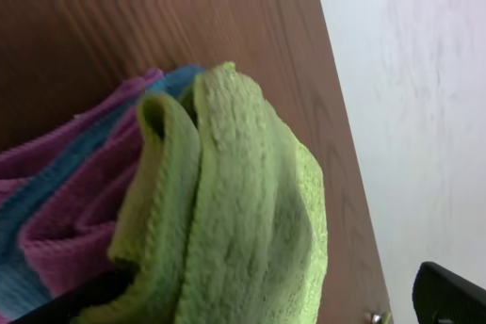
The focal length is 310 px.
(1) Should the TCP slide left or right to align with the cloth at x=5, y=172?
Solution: From what I can see, left.
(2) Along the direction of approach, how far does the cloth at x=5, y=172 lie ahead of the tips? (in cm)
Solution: I'd say 4.5 centimeters.
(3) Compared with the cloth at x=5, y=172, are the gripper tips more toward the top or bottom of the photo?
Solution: The gripper tips are nearer the bottom of the photo than the cloth at x=5, y=172.
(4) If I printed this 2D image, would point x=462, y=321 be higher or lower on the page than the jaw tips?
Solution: Point x=462, y=321 is lower in the 2D image.
